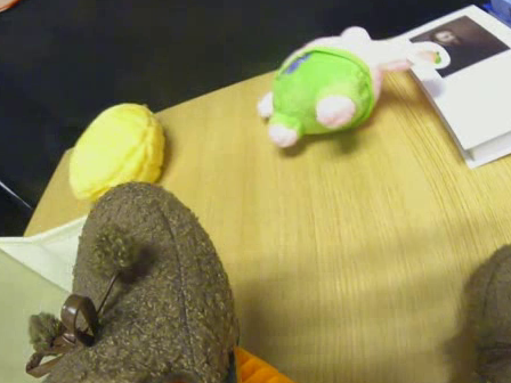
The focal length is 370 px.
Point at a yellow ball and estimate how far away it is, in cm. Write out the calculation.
Position in the image: (118, 151)
Endpoints: (66, 165), (165, 135)
Apparent span = √((165 − 66)² + (165 − 135)²) = 103 px
True span ≈ 15.3 cm
Depth = focal length × true span / apparent span = 370 × 15.3 / 103 = 55.0 cm
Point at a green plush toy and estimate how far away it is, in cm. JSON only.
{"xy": [326, 90], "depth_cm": 35.4}
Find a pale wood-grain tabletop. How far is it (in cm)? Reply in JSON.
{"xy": [389, 227], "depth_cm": 32.5}
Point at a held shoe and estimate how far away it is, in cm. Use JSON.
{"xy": [148, 300], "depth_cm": 12.2}
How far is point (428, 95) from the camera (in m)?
0.374
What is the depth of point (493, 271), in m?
0.201
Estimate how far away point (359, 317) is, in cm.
28.2
